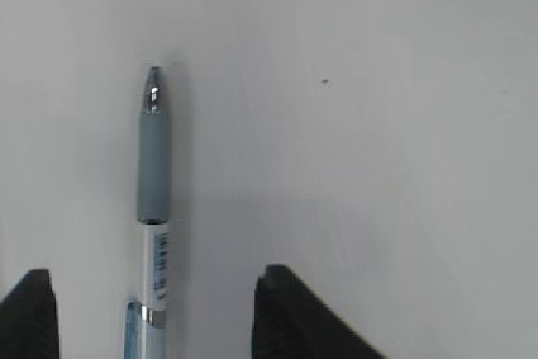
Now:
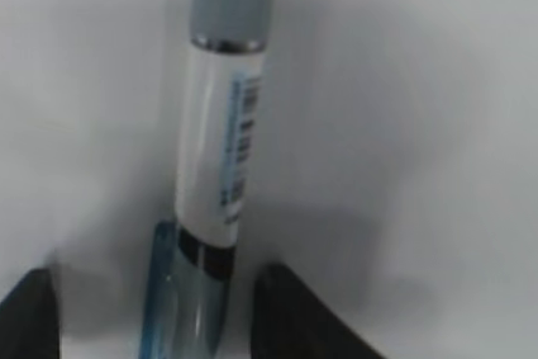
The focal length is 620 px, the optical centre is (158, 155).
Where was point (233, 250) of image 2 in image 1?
[165, 312]
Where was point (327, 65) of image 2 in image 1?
[198, 225]
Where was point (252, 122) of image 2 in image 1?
[165, 252]
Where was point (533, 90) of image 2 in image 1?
[288, 233]
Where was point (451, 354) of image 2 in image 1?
out of view
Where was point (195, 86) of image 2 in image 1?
[140, 237]
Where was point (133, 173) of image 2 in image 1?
[117, 278]
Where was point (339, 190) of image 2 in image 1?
[213, 283]
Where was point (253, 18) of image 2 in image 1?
[161, 209]
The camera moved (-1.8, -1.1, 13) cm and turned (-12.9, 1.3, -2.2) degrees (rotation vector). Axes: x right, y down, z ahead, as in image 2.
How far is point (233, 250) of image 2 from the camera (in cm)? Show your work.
Same point in image 1: (165, 312)
Lens distortion: small
Without the rotation = (165, 312) rotated by (12.9, -1.3, 2.2) degrees = (148, 169)
Parallax in x = 148 − 233 = -85 px
Pixels from centre = 148 − 158 = -10 px
Depth = (focal length × move right − pixels from centre × move ahead) ÷ parallax = (620 × (-1.8) − (-10) × 13) ÷ (-85) = (-1116 − (-130)) ÷ (-85) = -986 ÷ (-85) = 11.6 cm
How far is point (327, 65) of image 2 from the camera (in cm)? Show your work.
Same point in image 1: (198, 225)
Lens distortion: small
Without the rotation = (198, 225) rotated by (12.9, -1.3, 2.2) degrees = (184, 86)
Parallax in x = 184 − 327 = -143 px
Pixels from centre = 184 − 158 = 26 px
Depth = (focal length × move right − pixels from centre × move ahead) ÷ parallax = (620 × (-1.8) − 26 × 13) ÷ (-143) = (-1116 − 338) ÷ (-143) = -1454 ÷ (-143) = 10.2 cm
